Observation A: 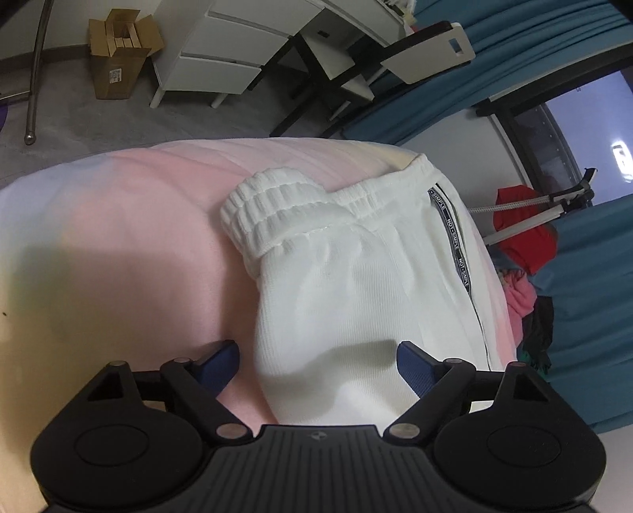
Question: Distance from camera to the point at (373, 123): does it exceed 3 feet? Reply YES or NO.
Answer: YES

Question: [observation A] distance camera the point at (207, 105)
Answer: ~3 feet

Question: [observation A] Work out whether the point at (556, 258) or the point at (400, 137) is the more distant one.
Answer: the point at (400, 137)

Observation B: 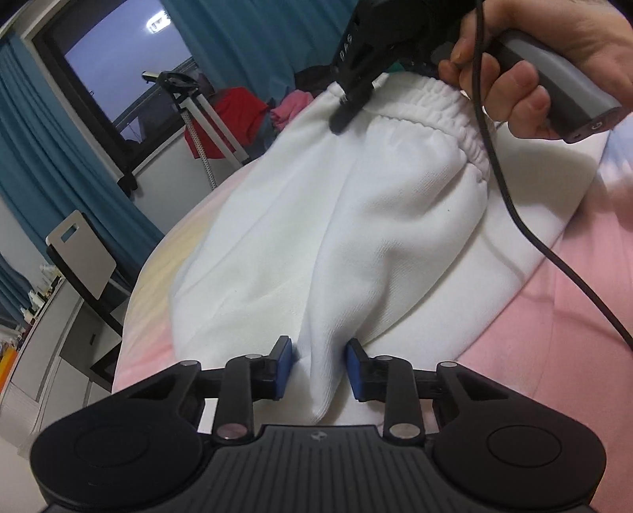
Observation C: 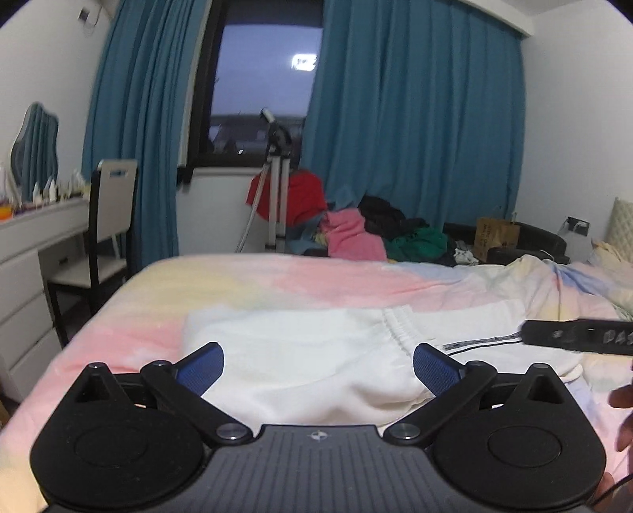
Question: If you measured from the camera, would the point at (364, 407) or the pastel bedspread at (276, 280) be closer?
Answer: the point at (364, 407)

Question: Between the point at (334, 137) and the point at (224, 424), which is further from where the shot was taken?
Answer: the point at (334, 137)

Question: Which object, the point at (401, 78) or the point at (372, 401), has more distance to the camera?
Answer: the point at (401, 78)

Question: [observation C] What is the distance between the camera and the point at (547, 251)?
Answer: ~5 feet

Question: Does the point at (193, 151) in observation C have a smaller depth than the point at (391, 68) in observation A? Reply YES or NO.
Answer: NO

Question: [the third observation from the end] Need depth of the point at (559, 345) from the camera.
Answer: ~4 feet

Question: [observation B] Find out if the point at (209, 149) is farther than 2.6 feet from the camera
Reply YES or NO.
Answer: YES

